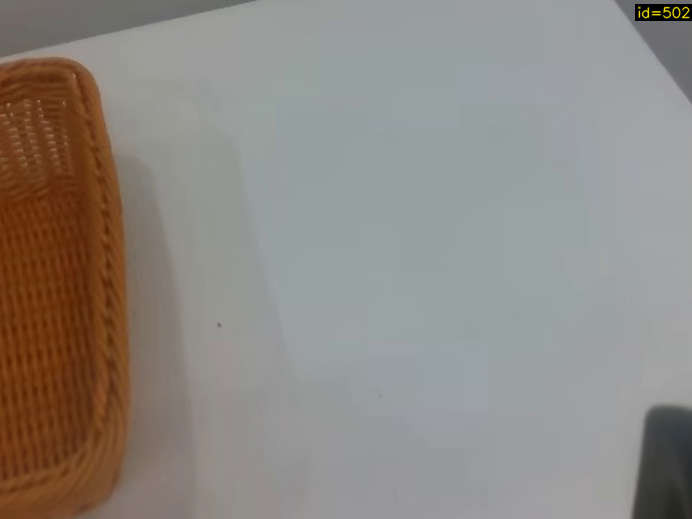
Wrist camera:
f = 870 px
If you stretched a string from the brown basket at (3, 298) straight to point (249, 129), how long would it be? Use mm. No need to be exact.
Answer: The estimated distance from point (249, 129) to the brown basket at (3, 298) is 176 millimetres.
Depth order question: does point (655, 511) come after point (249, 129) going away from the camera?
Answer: no
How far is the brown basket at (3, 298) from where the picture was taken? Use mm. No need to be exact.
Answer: From the lens, the brown basket at (3, 298) is about 488 millimetres away.
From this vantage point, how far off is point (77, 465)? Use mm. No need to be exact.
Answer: The camera's distance to point (77, 465) comes out to 366 millimetres.
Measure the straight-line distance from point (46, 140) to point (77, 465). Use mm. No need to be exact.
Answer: Point (77, 465) lies at a distance from point (46, 140) of about 229 millimetres.
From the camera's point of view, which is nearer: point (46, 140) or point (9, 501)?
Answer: Of point (46, 140) and point (9, 501), the camera is closer to point (9, 501).
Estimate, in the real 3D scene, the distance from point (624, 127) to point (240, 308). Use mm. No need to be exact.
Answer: Point (624, 127) and point (240, 308) are 253 millimetres apart.
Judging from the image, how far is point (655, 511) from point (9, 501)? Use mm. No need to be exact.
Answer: Point (655, 511) and point (9, 501) sit about 301 millimetres from each other.
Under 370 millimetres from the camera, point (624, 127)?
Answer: no
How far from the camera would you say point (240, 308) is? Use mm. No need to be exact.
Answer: The camera's distance to point (240, 308) comes out to 468 millimetres.
